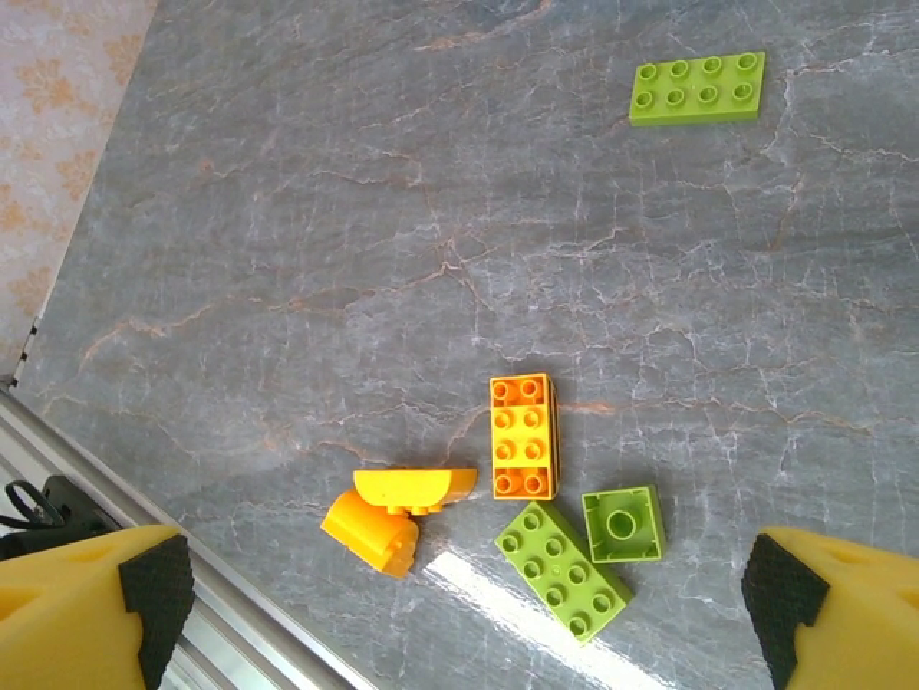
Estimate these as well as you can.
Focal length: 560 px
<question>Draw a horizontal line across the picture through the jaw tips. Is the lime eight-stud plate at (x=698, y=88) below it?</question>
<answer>No.</answer>
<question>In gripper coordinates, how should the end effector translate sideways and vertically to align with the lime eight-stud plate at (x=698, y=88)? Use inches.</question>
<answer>Move the gripper 4.8 inches to the right and 2.5 inches up.</answer>
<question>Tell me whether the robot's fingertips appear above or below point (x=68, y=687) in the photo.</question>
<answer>In the photo, the robot's fingertips are above point (x=68, y=687).</answer>
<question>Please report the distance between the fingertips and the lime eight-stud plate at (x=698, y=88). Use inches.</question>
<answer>Something like 11.3 inches.</answer>
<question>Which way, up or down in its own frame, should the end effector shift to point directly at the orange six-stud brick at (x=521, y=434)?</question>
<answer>In the gripper's frame, the vertical direction toward the orange six-stud brick at (x=521, y=434) is down.</answer>
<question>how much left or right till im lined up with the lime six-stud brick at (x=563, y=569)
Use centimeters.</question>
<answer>It's 4.7 centimeters to the right.</answer>
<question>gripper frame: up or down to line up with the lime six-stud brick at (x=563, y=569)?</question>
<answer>To aim directly at the lime six-stud brick at (x=563, y=569), the end effector must shift, in its own frame, down.</answer>
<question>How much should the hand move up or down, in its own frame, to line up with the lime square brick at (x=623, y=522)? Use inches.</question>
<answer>In the end effector's frame, the vertical correction needed to align with the lime square brick at (x=623, y=522) is 4.8 inches down.</answer>
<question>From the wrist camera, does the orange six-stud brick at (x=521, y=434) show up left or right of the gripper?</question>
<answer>Hmm, right.</answer>
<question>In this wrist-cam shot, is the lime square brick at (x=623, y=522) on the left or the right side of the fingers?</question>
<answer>That's right.</answer>
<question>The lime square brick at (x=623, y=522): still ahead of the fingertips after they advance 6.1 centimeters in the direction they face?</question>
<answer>Yes</answer>
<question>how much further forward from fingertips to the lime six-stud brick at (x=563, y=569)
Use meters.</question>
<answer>Approx. 0.125 meters.</answer>
